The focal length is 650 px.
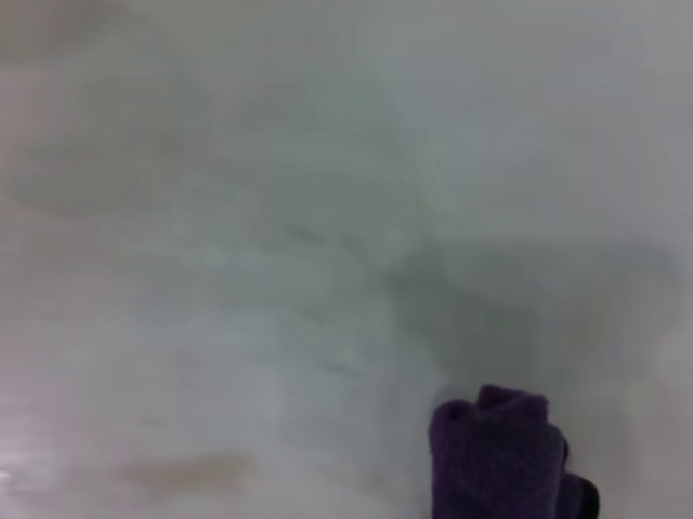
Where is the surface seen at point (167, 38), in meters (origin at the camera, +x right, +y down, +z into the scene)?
(-0.061, -0.073, 0.217)

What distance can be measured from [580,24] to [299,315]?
0.482 ft

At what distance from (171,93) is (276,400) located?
108 millimetres

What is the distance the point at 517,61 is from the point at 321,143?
0.079 meters

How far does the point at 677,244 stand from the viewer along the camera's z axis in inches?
9.67

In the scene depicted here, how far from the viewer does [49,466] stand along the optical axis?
208 millimetres

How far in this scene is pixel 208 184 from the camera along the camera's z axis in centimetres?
21.9

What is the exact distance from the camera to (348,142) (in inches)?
9.01

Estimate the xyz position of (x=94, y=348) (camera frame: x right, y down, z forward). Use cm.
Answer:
(-8.3, 2.8, 21.1)

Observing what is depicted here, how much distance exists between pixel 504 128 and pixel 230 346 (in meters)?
0.125

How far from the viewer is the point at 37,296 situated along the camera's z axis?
0.208m

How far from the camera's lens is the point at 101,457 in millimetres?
211

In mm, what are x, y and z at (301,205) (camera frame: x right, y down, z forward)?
(-18, -19, 225)

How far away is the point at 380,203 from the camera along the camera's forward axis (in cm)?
23.0

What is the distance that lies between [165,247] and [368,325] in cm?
7.3

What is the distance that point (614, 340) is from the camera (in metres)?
0.240

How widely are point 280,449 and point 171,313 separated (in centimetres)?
5.8

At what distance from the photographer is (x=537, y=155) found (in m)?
0.241
